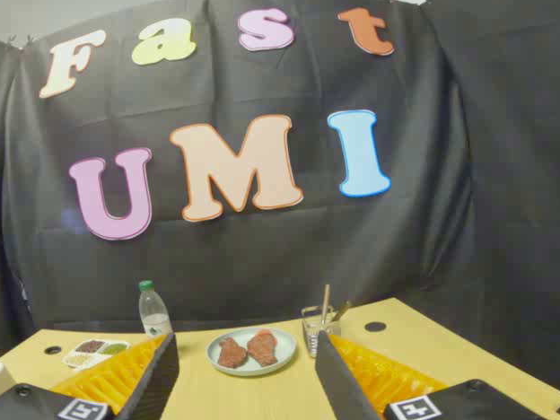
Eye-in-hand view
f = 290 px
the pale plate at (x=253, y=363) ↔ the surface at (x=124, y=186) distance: 70.8 cm.
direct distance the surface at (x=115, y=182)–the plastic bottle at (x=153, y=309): 50.6 cm.
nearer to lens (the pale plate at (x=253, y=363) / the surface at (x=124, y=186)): The pale plate at (x=253, y=363).
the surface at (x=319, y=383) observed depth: 48.4 cm.
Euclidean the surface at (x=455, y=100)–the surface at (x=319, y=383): 110.1 cm.
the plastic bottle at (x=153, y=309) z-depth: 58.0 cm.
